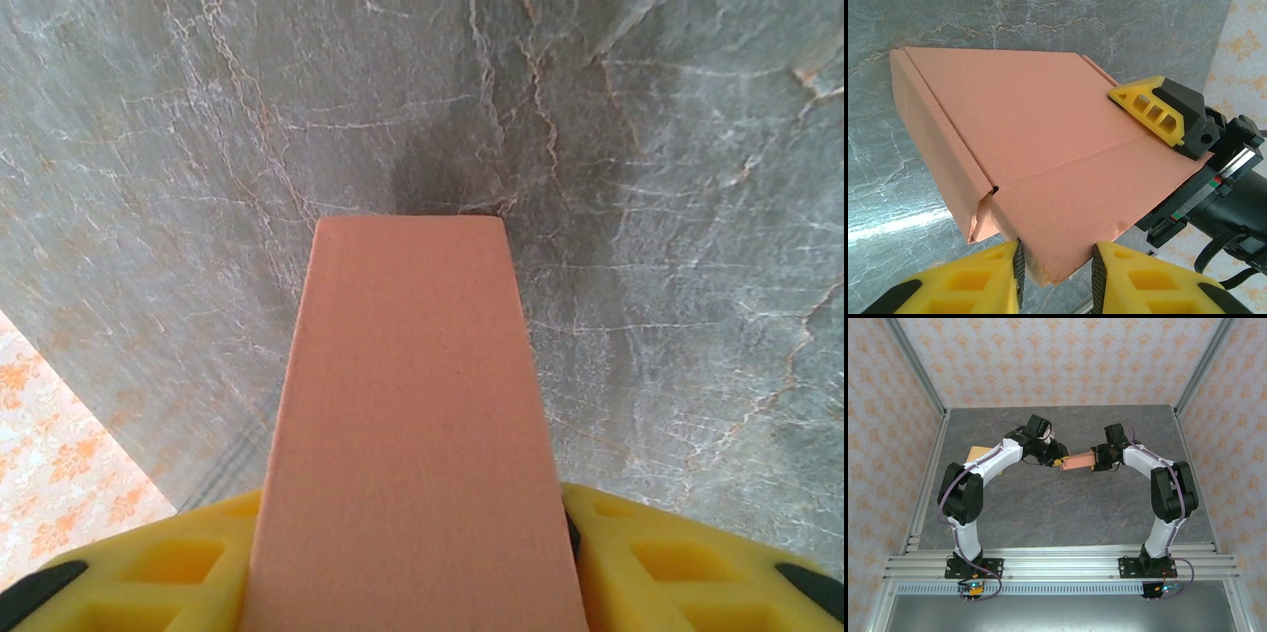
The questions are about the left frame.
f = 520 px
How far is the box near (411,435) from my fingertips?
2.6 centimeters
